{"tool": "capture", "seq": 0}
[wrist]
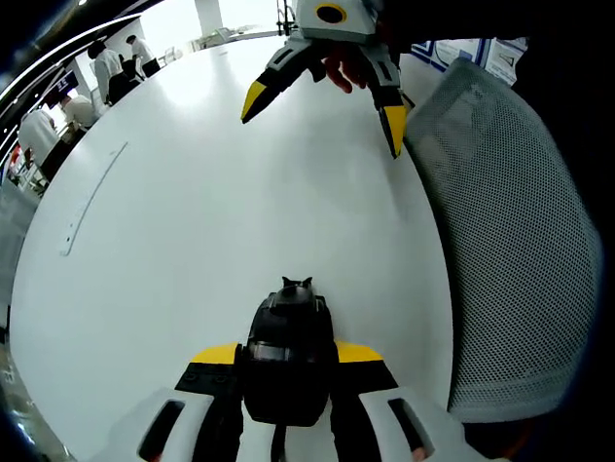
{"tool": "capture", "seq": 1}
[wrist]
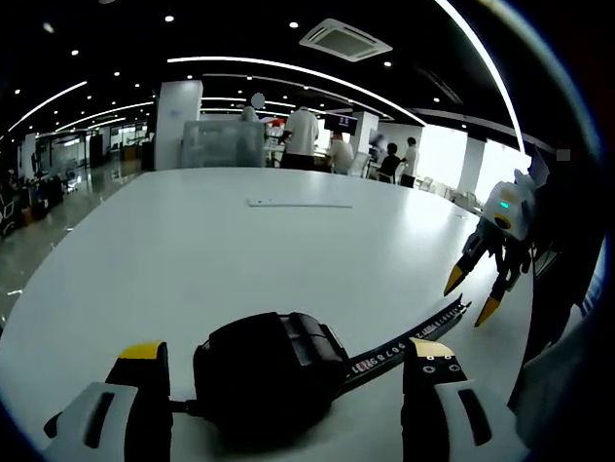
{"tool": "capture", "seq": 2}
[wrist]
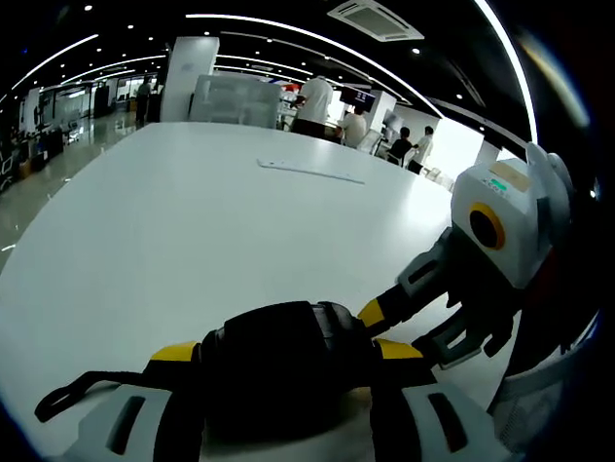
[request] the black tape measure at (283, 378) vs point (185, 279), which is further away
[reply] point (185, 279)
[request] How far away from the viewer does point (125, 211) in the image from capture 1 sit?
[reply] 32 cm
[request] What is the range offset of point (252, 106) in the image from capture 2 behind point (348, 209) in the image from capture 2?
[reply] 55 cm
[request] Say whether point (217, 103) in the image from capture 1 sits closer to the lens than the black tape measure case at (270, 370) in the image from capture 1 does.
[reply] no
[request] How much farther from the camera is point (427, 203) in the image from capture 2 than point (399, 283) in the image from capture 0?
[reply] 42 cm
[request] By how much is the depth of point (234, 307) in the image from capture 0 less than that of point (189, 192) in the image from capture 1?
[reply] 29 cm
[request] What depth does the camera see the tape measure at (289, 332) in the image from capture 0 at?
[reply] 8 cm
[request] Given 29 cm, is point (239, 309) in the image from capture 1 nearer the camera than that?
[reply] yes
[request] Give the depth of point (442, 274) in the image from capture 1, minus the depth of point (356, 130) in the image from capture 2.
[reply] -264 cm
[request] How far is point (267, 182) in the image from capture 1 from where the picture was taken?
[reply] 62 cm
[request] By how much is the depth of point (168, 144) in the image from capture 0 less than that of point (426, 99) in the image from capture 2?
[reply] 377 cm
